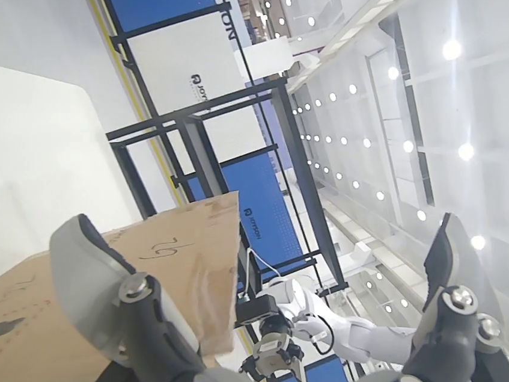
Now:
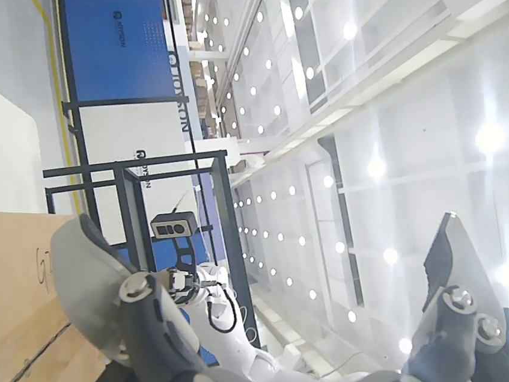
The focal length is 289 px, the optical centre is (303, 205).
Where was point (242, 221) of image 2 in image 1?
[303, 128]
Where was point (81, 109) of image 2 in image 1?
[129, 41]
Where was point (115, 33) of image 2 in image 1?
out of view
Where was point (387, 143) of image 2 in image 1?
[466, 15]
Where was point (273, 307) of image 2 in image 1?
[341, 209]
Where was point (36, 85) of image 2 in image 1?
[80, 24]
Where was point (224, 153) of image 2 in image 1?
[284, 79]
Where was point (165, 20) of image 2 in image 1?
out of view
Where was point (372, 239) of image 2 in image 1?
[446, 136]
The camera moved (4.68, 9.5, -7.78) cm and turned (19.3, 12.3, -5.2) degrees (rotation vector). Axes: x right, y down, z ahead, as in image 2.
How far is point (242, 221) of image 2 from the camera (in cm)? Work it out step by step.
Same point in image 1: (303, 128)
Lens distortion: small
With the camera's turn undone = (303, 128) rotated by (-19.3, -12.3, 5.2) degrees = (243, 224)
Parallax in y = 224 - 221 = 3 px, too small to triangulate
Depth ≈ 688.5 cm
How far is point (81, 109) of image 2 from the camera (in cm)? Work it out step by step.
Same point in image 1: (129, 41)
Lens distortion: too large to triangulate
Depth ≈ 276.0 cm
